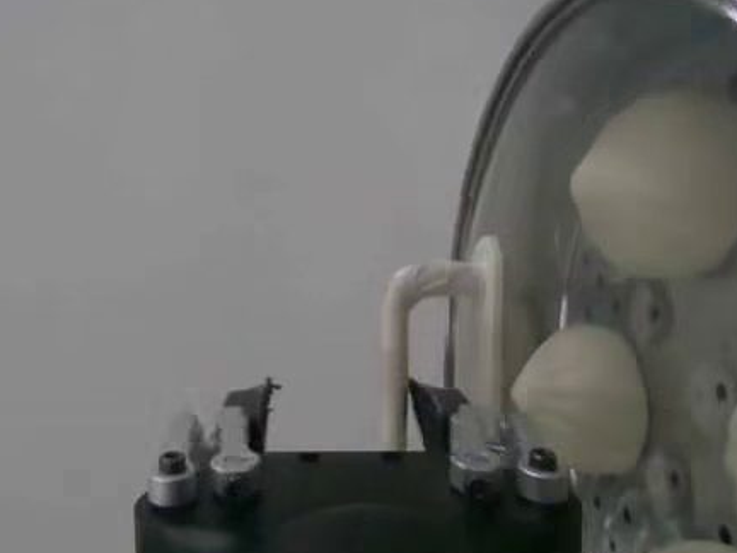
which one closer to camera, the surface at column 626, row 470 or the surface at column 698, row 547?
surface at column 698, row 547
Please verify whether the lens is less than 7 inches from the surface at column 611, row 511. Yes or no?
No.
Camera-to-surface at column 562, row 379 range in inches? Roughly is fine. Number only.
12
